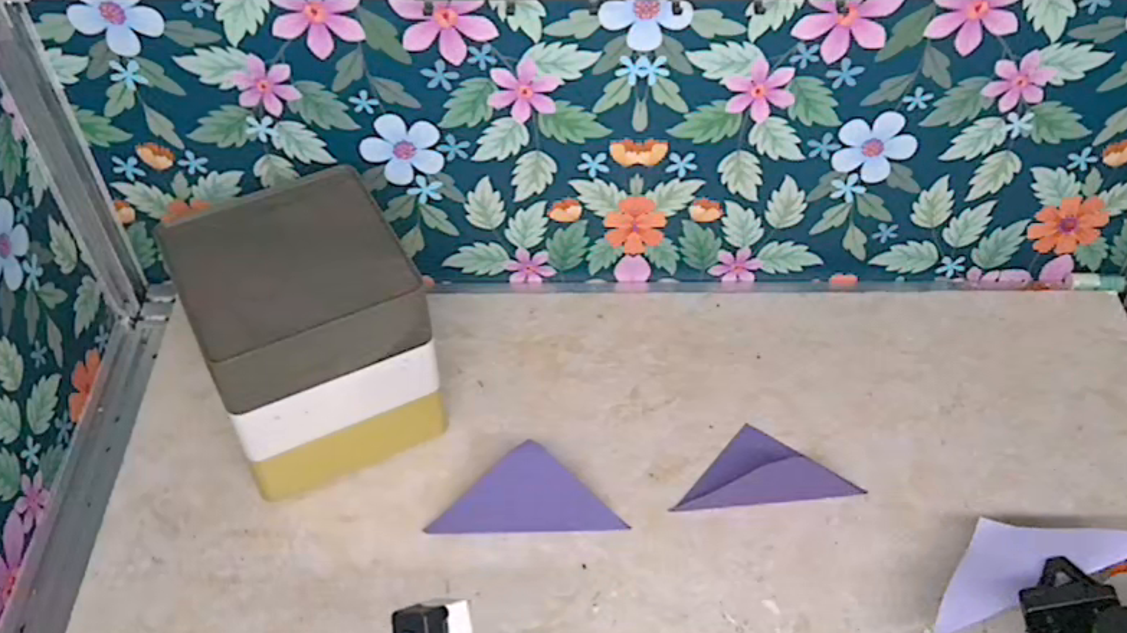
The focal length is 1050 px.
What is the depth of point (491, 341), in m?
1.18
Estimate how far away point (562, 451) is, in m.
1.09
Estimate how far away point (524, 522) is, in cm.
102.2
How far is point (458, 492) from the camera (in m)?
1.04
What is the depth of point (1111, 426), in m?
1.11
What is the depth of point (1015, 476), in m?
1.07
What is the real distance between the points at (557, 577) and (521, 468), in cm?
10.9
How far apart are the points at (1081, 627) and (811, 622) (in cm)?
25.1
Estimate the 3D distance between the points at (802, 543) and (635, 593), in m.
0.17
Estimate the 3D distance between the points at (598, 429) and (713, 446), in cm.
12.1
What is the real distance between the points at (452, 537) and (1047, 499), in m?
0.59
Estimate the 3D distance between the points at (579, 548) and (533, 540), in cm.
4.5
